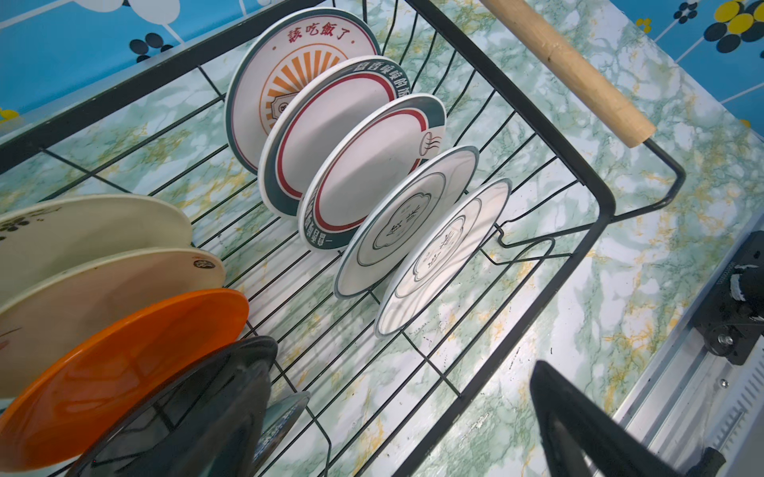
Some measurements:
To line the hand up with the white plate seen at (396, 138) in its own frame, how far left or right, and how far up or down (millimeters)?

The gripper should go 1 mm right and 42 mm up.

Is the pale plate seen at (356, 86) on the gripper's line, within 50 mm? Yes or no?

No

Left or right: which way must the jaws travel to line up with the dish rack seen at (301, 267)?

That's left.

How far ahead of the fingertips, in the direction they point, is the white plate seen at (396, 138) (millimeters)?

190 mm from the fingertips.

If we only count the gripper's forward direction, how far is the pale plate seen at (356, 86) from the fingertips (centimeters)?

Approximately 18.7 cm.

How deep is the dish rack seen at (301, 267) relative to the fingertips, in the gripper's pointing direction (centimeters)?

Something like 20.6 cm.

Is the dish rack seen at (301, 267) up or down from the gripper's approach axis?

To aim directly at the dish rack seen at (301, 267), the end effector must shift, in its own frame, down.

